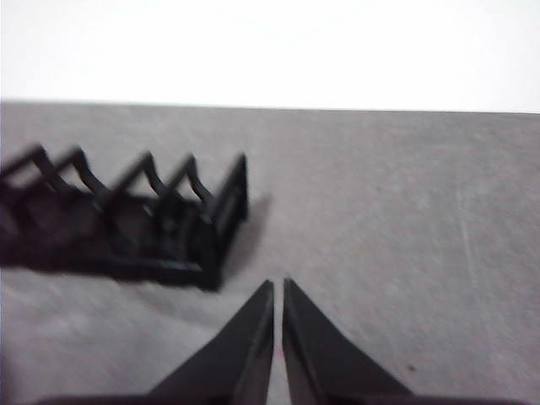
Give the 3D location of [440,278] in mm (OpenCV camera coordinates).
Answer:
(146, 69, 341)

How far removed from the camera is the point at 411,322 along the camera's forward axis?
0.30 m

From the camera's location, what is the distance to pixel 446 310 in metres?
0.31

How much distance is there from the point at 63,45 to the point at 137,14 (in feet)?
0.54

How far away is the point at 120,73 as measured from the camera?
2.390 ft

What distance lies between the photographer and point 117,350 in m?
0.28

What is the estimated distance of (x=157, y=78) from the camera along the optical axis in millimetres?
724

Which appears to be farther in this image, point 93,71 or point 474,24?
point 93,71

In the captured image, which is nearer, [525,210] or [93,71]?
[525,210]

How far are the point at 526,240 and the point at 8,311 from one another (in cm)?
47.6

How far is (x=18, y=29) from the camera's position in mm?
706

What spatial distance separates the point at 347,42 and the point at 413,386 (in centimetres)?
56.3

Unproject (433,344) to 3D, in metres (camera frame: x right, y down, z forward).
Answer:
(0.116, 0.106, 0.282)

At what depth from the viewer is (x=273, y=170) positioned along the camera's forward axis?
51.2 centimetres

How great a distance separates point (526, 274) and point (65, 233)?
426 mm

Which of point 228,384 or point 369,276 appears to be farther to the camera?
point 369,276

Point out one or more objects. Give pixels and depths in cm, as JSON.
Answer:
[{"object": "rack", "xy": [127, 219], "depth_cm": 38.2}]

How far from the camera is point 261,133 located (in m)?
0.62
